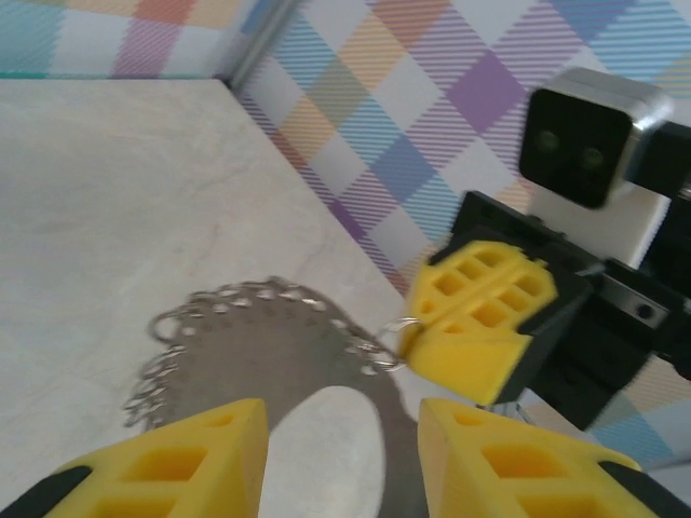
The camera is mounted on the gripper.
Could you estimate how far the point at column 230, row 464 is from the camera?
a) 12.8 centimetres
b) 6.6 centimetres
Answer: b)
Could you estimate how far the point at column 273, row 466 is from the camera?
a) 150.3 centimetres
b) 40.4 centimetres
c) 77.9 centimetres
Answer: b)
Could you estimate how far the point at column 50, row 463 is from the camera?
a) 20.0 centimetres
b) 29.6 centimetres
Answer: b)
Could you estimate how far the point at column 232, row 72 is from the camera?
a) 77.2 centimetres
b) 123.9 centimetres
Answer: a)
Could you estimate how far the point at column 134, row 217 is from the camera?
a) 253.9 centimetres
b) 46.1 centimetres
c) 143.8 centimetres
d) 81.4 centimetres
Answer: b)
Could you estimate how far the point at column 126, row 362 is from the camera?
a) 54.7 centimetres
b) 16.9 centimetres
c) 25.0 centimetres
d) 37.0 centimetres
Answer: d)
